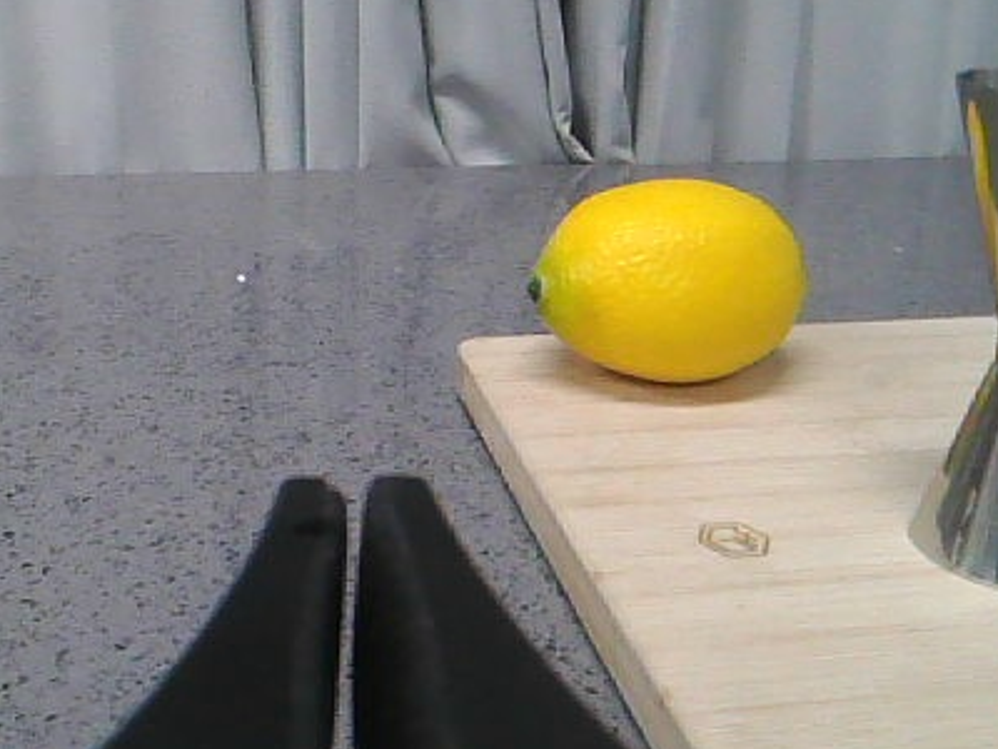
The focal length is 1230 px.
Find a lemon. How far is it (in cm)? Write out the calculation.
Pixel: (672, 278)
Edges: (530, 279), (804, 279)
Size in pixels = 804 - 530 = 274 px
True size ≈ 8.5 cm
Distance from the camera = focal length * true size / size in pixels = 1230 * 8.5 / 274 = 38.2 cm
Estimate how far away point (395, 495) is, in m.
0.108
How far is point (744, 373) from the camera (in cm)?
40.9
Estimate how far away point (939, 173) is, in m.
0.755
